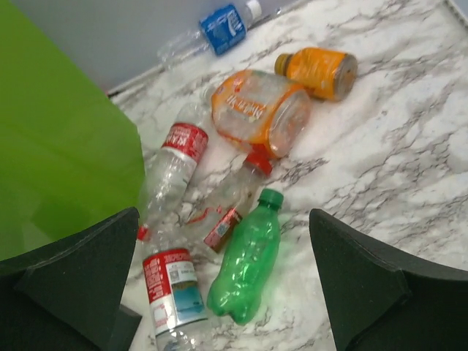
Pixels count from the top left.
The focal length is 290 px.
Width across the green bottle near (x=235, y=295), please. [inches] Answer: roughly 2.3 in
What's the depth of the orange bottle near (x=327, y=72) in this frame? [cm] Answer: roughly 38.7 cm
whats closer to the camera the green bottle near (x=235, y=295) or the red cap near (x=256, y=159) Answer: the green bottle
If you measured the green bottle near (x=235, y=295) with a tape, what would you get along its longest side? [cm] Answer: roughly 15.3 cm
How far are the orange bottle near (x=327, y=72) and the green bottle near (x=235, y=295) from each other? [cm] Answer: roughly 30.9 cm
